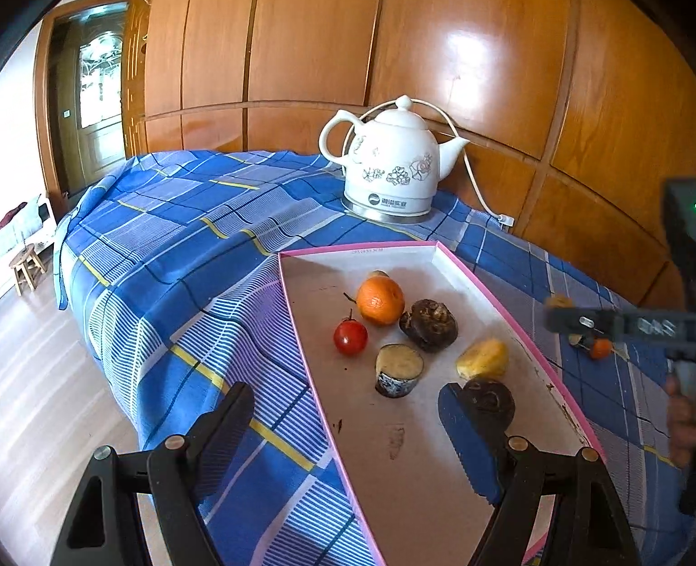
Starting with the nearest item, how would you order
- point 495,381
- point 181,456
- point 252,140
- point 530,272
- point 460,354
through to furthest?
point 181,456 → point 495,381 → point 460,354 → point 530,272 → point 252,140

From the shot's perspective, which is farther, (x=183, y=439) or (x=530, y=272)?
(x=530, y=272)

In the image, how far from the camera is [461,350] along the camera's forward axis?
0.732 feet

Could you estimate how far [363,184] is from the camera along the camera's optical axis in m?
0.394

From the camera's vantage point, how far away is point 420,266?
314 mm

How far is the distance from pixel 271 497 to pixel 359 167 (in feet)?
1.325

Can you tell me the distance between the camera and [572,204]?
1.320 feet

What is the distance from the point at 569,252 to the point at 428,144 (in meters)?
0.381

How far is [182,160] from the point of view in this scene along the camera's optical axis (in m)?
0.621

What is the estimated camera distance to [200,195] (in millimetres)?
452

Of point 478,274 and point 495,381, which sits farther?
point 478,274

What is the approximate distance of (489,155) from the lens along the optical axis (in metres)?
0.453

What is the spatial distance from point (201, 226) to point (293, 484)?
0.320 meters

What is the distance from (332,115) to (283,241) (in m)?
0.420

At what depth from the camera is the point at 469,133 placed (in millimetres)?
454

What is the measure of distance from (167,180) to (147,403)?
0.585m

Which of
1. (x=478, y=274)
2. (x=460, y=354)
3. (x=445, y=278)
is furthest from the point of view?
(x=478, y=274)

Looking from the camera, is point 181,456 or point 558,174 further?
point 558,174

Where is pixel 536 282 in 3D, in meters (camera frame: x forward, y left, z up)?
(0.347, -0.281, 0.007)

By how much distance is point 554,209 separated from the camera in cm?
43.0

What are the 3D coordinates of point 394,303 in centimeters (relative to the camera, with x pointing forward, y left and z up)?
(21.8, -3.7, -1.6)

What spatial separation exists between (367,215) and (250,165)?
386 mm

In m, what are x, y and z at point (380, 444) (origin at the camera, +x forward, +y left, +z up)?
(0.153, -0.021, -0.101)
